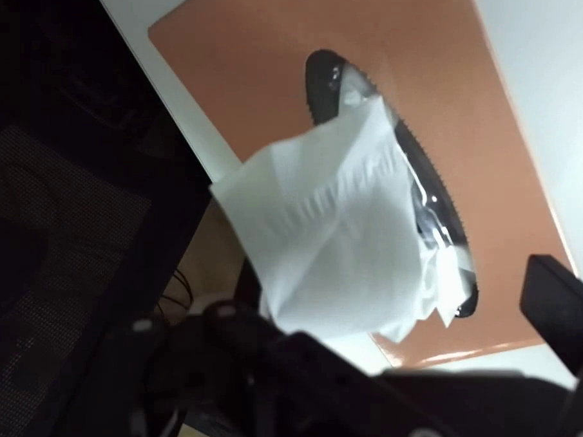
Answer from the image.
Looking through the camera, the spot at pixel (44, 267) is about 443 mm away.
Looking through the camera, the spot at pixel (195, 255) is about 1554 mm away.
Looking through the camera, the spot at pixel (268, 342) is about 98 mm away.
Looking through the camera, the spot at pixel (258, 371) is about 95 mm away.
